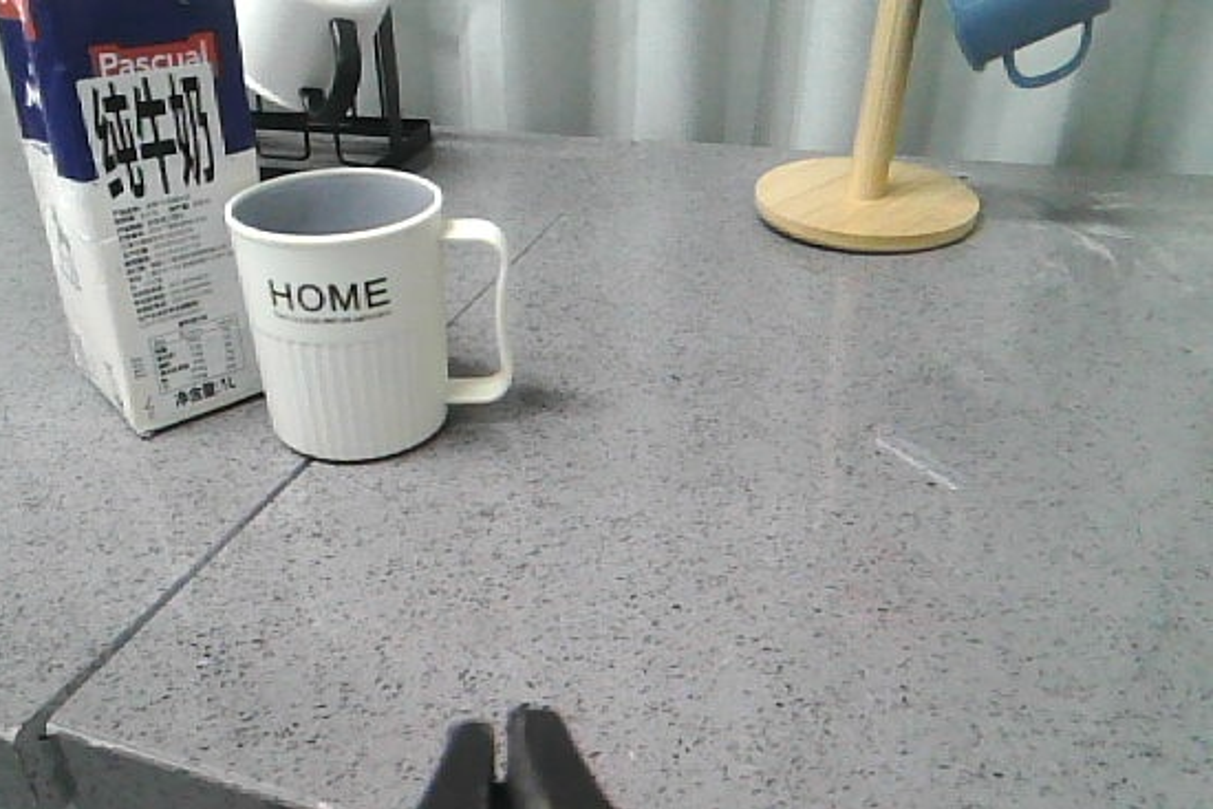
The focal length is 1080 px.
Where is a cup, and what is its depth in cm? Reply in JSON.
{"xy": [338, 247], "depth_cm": 38.5}
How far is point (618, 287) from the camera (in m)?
0.575
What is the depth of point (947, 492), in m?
0.407
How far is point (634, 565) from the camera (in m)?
0.378
